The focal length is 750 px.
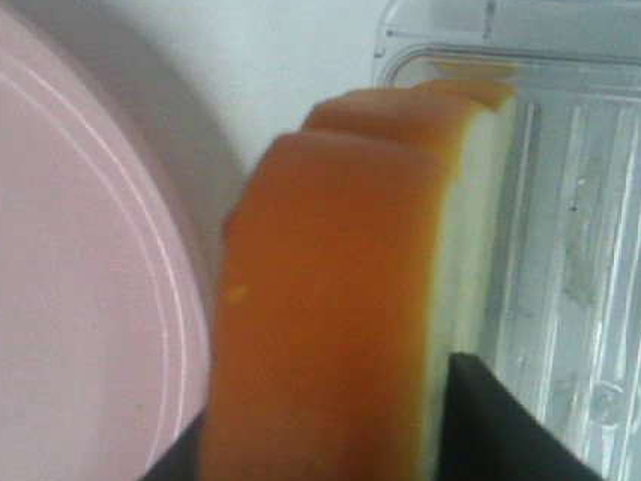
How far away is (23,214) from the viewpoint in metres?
0.201

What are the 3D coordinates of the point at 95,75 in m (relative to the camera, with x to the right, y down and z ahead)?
(-0.059, -0.043, 0.198)

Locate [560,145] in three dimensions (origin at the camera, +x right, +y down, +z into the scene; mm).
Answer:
(61, -24, 191)

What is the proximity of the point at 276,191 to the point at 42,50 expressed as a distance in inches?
5.51

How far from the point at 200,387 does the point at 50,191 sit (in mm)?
64

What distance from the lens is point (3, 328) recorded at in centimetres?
20.7

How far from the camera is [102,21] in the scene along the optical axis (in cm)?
19.8

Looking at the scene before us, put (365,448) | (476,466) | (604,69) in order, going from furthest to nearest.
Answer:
(604,69) > (476,466) > (365,448)

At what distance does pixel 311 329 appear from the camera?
0.214ft

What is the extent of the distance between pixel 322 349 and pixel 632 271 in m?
0.153

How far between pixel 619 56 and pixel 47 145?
143mm

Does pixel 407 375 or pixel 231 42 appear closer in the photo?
pixel 407 375

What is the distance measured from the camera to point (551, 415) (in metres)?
0.203

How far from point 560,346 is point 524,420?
11.0 centimetres

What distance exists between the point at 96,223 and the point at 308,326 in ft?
0.476

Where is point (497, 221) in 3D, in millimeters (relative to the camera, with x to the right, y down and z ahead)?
(46, -5, 196)

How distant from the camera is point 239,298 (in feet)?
0.217

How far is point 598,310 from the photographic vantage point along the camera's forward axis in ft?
0.647

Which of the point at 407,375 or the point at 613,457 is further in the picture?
the point at 613,457

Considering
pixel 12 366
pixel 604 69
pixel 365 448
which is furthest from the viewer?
pixel 12 366

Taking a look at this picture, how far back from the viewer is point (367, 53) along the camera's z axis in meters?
0.192

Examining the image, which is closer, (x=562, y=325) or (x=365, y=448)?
(x=365, y=448)

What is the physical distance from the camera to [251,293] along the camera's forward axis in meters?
0.066
